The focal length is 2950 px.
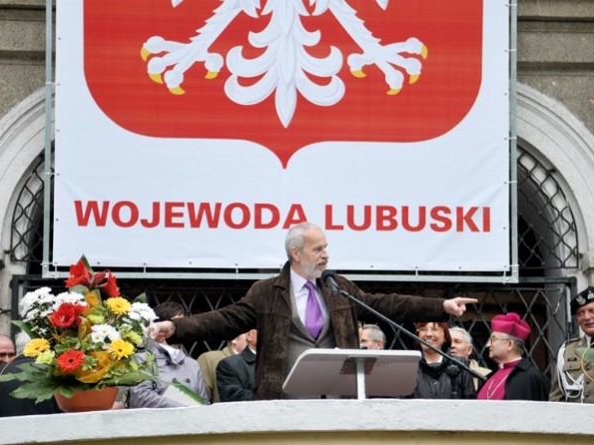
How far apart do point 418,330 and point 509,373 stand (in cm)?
99

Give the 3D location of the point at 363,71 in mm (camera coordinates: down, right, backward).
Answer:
(-1025, 453, -19985)

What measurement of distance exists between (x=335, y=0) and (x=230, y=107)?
3.46 ft

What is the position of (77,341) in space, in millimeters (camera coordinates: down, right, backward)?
(529, -974, -13084)

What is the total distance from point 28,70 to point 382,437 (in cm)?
948

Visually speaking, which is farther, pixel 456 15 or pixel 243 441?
pixel 456 15

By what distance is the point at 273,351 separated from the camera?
14134mm

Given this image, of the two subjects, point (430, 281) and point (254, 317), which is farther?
point (430, 281)

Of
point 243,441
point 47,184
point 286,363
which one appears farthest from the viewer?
point 47,184

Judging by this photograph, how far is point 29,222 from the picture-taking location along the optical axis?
20282mm

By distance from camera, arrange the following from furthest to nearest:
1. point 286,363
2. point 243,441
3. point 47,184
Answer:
point 47,184
point 286,363
point 243,441

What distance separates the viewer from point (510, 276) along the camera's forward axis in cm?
1972

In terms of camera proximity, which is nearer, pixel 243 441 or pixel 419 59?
pixel 243 441

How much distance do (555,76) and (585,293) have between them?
13.6ft

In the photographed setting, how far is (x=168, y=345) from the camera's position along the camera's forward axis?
16.2 meters

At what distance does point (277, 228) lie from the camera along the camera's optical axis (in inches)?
761

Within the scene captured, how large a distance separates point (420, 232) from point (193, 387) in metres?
4.05

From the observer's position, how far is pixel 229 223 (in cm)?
1936

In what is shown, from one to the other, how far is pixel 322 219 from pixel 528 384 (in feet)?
10.3

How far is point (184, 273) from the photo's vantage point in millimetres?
19552

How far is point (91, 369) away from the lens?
12.7m

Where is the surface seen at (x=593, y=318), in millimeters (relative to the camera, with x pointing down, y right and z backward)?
(549, 1688, -16788)

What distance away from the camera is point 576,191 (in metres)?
20.6
